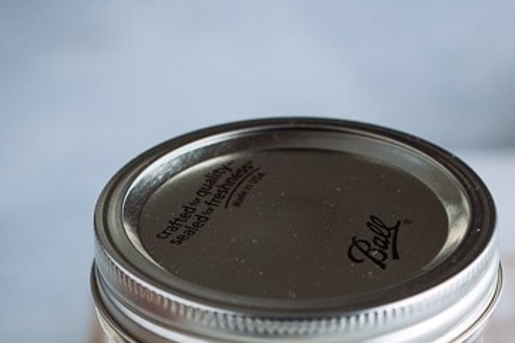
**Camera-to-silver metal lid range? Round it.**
49 cm

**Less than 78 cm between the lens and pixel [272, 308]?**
yes

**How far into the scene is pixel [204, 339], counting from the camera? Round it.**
46 cm

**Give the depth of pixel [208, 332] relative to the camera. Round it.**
46 cm

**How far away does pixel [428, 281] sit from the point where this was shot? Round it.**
47 cm

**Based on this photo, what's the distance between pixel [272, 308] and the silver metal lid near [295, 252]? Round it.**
3 cm

